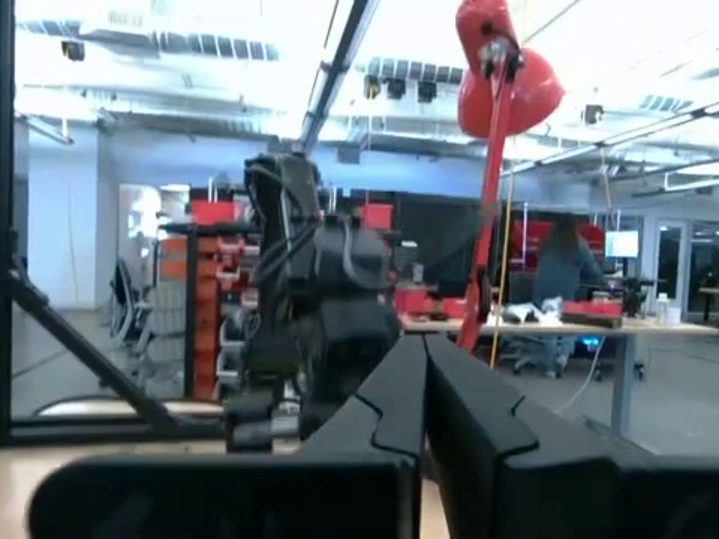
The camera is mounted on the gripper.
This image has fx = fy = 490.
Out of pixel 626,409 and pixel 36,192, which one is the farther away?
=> pixel 36,192
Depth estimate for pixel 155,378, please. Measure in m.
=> 2.76
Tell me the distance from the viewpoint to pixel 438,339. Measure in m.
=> 0.10
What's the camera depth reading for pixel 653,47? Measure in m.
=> 4.00
